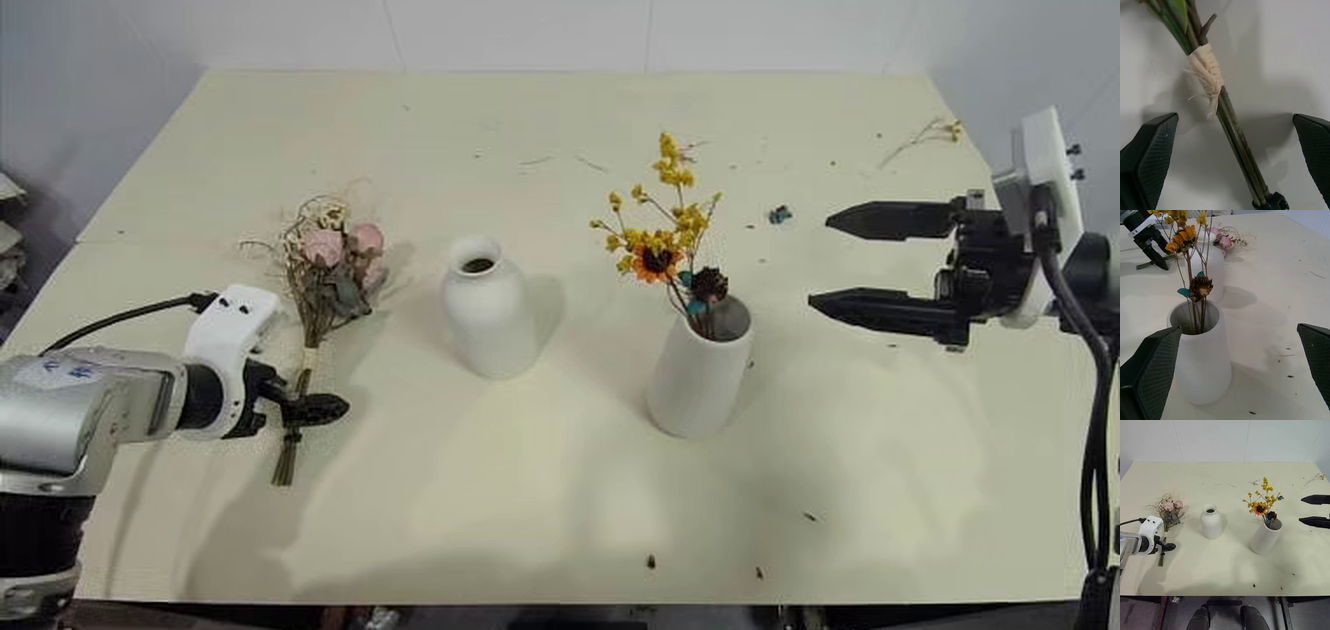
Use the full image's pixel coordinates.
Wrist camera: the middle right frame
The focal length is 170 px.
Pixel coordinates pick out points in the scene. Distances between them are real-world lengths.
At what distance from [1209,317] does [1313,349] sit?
0.122m

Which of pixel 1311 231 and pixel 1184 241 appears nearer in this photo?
pixel 1184 241

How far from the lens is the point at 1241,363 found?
0.265 meters

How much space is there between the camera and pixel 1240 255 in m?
0.520

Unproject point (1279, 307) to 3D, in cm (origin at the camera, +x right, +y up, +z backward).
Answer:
(11.6, 1.6, -36.2)

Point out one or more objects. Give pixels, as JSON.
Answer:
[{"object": "bottle vase", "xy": [1216, 264]}]

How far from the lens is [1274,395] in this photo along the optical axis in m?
0.229

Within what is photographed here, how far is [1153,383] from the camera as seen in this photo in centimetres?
6.5

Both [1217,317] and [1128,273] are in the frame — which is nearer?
[1217,317]

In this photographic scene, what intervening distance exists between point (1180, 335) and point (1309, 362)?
73mm

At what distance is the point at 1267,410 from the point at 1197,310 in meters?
0.153

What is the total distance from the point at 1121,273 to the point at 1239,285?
0.309 m

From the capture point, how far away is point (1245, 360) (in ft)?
0.882

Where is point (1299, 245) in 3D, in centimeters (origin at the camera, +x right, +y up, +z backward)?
(25.6, 23.8, -58.3)

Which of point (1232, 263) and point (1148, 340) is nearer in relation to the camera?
point (1148, 340)

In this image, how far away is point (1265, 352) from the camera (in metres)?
0.279

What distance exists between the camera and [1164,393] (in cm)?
7.4

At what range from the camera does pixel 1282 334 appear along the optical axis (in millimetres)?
307
